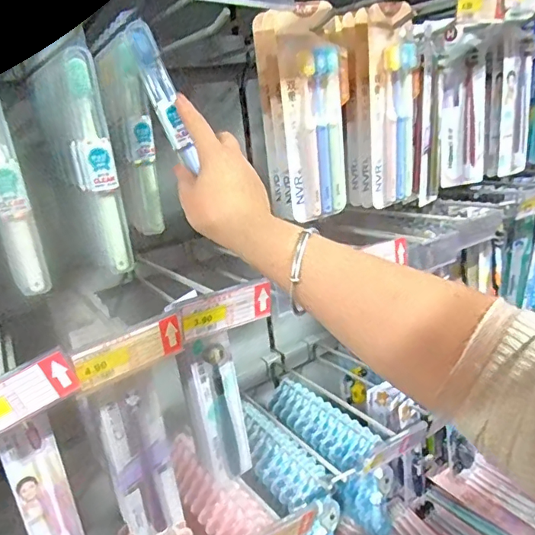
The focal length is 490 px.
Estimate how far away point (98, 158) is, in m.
0.42
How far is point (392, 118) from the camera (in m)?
0.58
